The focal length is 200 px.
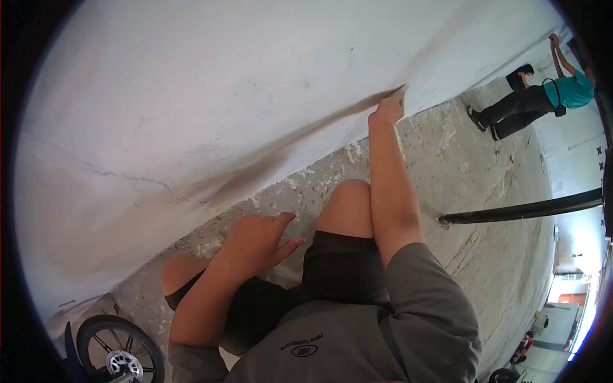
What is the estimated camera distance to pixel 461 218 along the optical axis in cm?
74.9

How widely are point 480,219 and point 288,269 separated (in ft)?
3.27

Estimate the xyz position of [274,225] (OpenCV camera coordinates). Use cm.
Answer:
(-6.2, 4.6, 28.3)

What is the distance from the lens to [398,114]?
0.40 meters

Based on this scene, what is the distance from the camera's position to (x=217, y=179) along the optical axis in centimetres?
35.9

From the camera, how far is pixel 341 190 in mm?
403

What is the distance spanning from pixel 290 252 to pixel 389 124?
320mm

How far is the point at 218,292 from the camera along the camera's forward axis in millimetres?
237

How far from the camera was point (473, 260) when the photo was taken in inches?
37.26

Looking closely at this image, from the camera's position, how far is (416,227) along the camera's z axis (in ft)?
1.05

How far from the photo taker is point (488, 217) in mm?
792

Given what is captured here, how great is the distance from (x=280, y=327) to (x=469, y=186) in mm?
1335

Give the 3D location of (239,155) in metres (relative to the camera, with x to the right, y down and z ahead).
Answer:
(-0.137, -0.069, 0.326)

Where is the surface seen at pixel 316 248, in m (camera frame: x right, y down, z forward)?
(-0.002, 0.127, 0.451)

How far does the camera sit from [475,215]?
0.74 m
